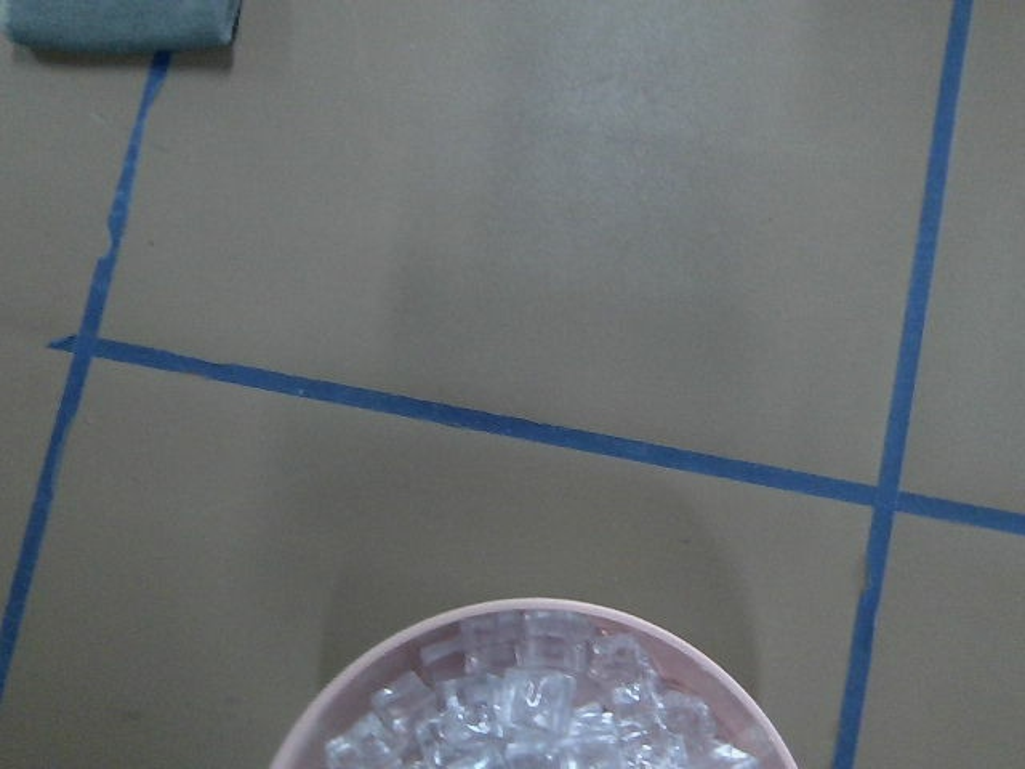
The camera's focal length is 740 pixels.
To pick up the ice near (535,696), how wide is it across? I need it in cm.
About 2.7 cm, judging by the image.
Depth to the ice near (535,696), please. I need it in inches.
About 11.4 in.
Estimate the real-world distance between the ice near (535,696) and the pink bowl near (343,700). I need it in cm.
Looks like 7.4 cm.
